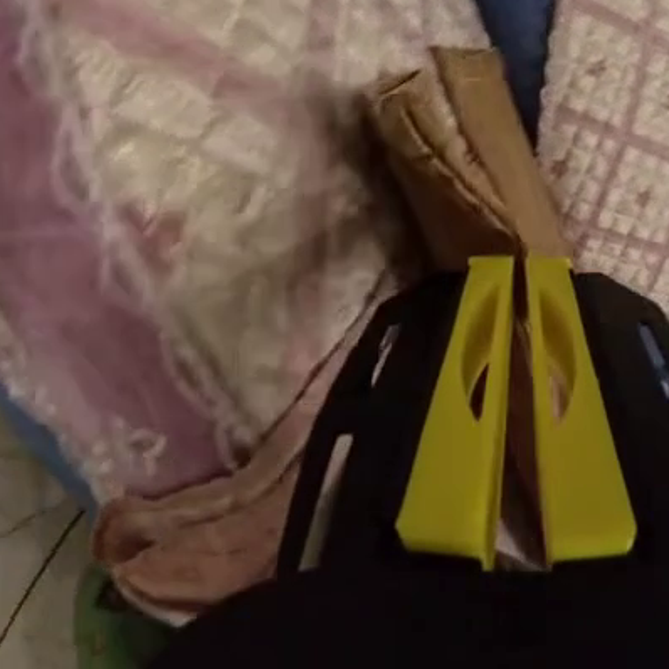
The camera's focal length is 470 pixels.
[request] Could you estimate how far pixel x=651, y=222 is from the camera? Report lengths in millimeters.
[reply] ~989 millimeters
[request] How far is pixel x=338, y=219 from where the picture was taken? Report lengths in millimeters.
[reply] ~383 millimeters
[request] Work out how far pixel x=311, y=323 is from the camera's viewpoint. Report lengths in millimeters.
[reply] ~361 millimeters
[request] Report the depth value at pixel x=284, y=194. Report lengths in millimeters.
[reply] ~349 millimeters
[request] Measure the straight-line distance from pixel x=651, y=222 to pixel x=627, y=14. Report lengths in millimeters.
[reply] ~544 millimeters
